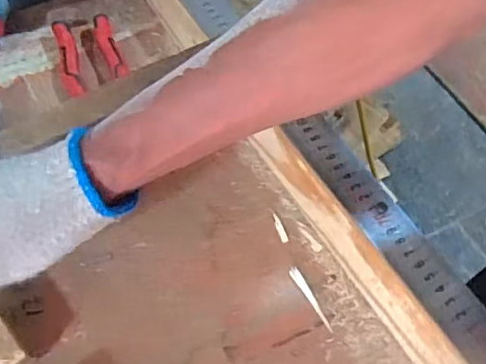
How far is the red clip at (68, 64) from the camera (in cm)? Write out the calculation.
Edges: (61, 22), (76, 97)
Physical size ≈ 6.9 cm
Size in the image = √((76 - 61)² + (97 - 22)²) = 76 px
Focal length ≈ 580 px
Depth = focal length × physical size / size in the image = 580 × 6.9 / 76 = 52.7 cm
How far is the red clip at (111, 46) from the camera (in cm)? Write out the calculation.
Edges: (97, 15), (121, 77)
Physical size ≈ 6.2 cm
Size in the image = √((121 - 97)² + (77 - 15)²) = 66 px
Depth = focal length × physical size / size in the image = 580 × 6.2 / 66 = 54.5 cm
